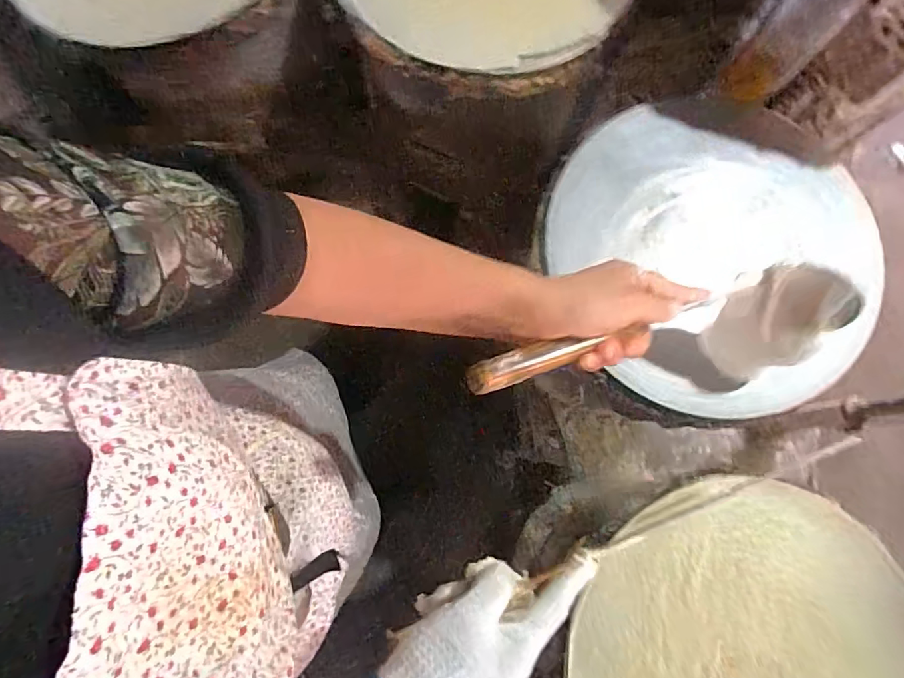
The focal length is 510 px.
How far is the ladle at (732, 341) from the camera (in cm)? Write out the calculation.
Opposite edges: (473, 394), (842, 275)
Physical size ≈ 34.2 cm
Size in pixels = √((842 - 473)² + (394 - 275)²) = 388 px
Distance = focal length × physical size / size in pixels = 510 × 34.2 / 388 = 45.0 cm
